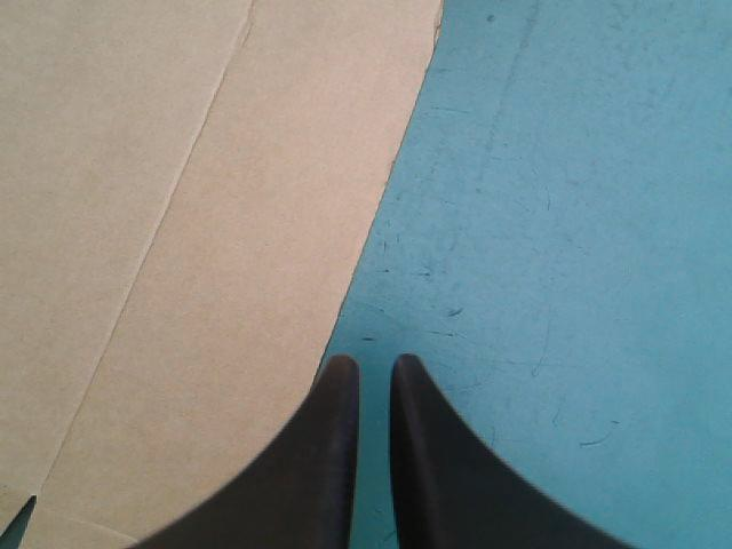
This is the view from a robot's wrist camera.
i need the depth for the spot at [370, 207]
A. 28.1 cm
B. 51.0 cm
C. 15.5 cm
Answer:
A
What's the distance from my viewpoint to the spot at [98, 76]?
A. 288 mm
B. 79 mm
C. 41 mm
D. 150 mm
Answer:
A
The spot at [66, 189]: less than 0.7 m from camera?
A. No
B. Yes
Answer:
B
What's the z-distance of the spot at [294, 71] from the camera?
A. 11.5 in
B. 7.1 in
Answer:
A
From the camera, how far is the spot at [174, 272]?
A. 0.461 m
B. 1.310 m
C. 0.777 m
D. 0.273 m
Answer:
D
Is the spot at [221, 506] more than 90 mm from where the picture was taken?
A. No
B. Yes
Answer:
A
